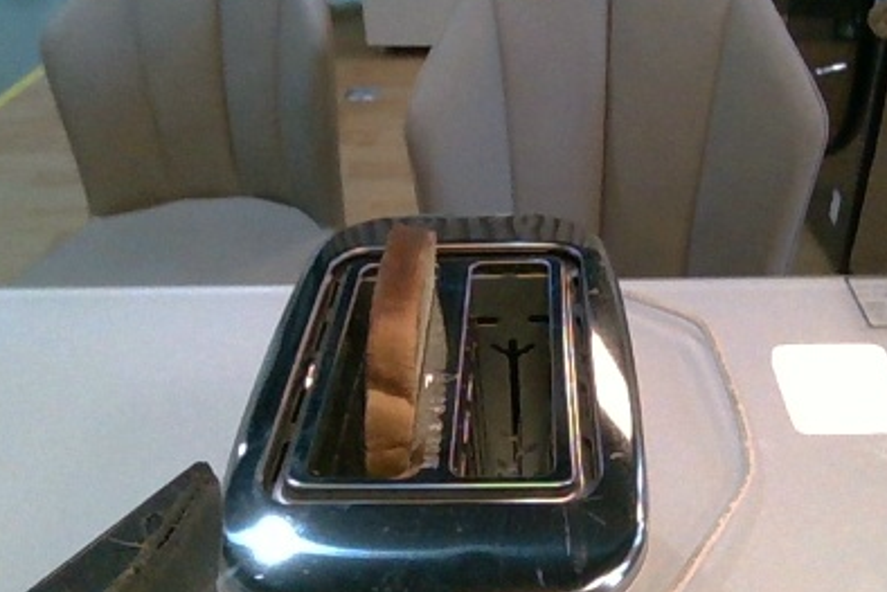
Tell me which way, left or right, the TCP should go for the toaster at (x=451, y=539). Answer: left
Ignoring left-right and up-down, how far ahead of the fingers along the approach axis is the toaster at (x=451, y=539)? Round it. Answer: about 14 cm
